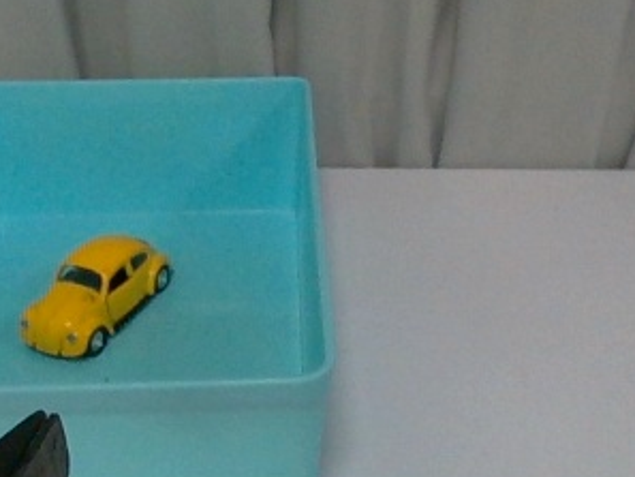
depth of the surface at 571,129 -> Roughly 64.0 cm
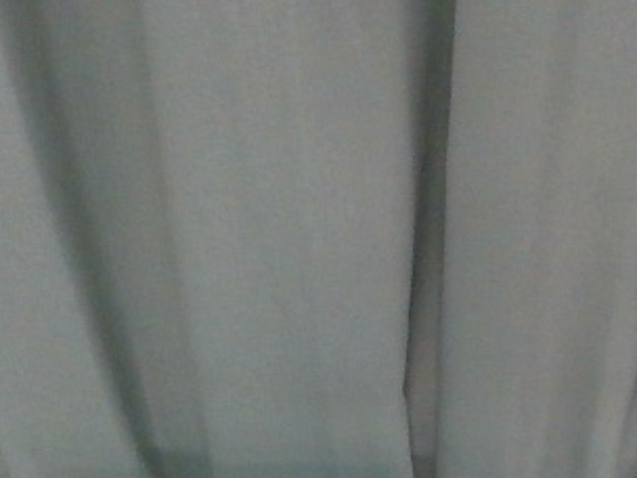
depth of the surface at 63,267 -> Roughly 39.2 cm
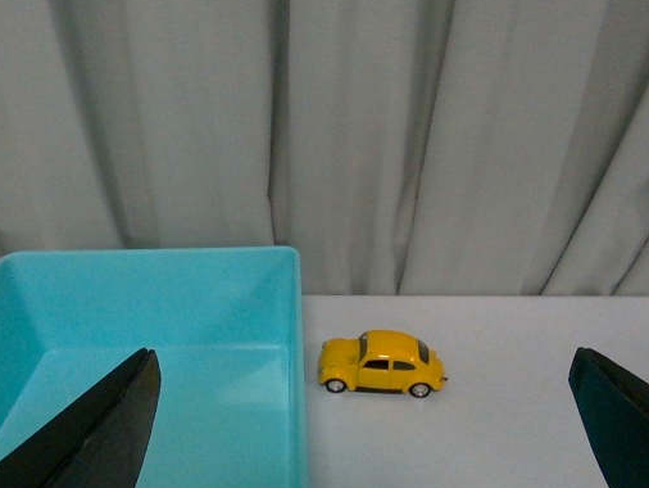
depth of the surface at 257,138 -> Roughly 42.7 cm
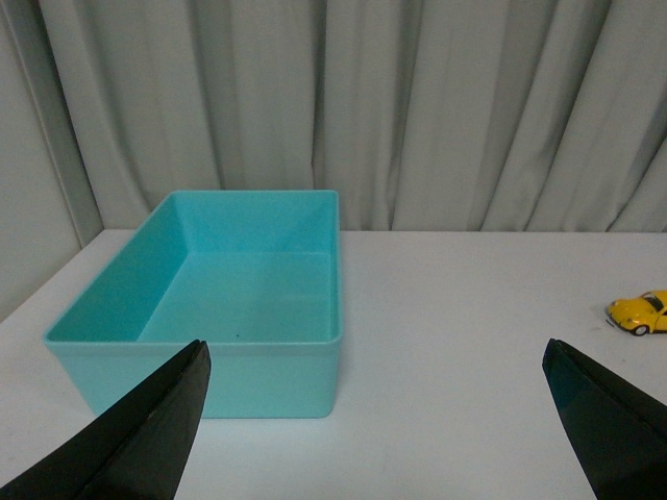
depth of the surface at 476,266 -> Roughly 63.2 cm
